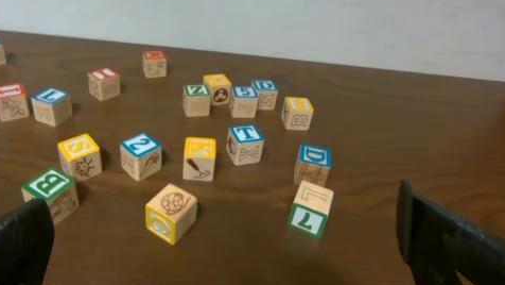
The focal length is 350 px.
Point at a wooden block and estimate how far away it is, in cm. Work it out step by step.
Location: (172, 206)
Endpoints: (156, 234), (184, 191)
Apparent size = √((184 − 156)² + (234 − 191)²) = 51 px
Physical size ≈ 4.0 cm
Depth = focal length × physical size / apparent size = 350 × 4.0 / 51 = 27.5 cm
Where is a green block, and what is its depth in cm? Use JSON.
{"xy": [306, 219], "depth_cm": 29.4}
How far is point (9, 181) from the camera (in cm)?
31.4
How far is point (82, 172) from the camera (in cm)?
31.7
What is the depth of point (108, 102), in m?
0.441
